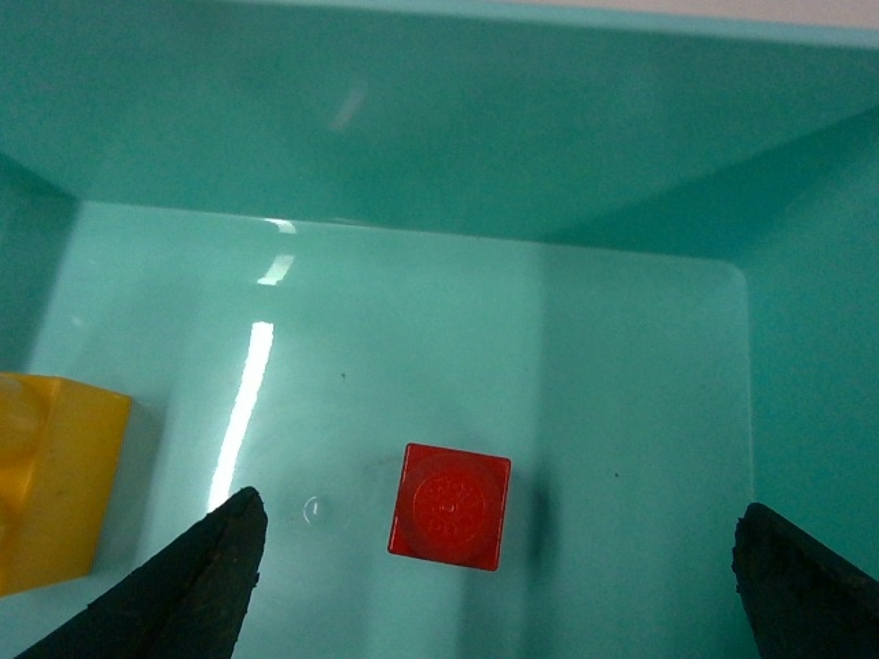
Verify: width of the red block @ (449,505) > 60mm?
Nope.
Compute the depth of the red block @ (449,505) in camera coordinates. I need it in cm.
13.8cm.
